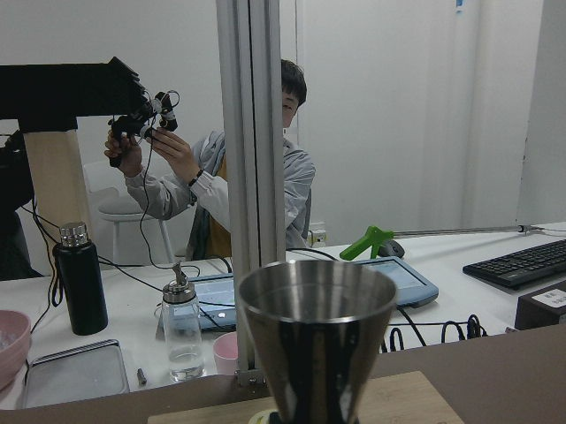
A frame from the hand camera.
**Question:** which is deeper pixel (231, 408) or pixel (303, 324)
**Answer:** Pixel (231, 408)

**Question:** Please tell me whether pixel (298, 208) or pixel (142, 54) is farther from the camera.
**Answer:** Pixel (142, 54)

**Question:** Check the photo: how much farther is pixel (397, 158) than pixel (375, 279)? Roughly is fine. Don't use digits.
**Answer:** Two hundred forty-four centimetres

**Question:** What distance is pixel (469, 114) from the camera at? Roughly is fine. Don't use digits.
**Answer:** Two hundred twenty-seven centimetres

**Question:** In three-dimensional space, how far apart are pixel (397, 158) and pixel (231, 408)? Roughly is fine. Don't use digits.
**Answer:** Two hundred thirty-seven centimetres

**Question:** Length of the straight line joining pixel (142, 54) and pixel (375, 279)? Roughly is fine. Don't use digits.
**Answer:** Two hundred twenty-nine centimetres

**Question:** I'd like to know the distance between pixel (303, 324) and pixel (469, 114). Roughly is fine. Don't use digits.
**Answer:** Two hundred forty-four centimetres

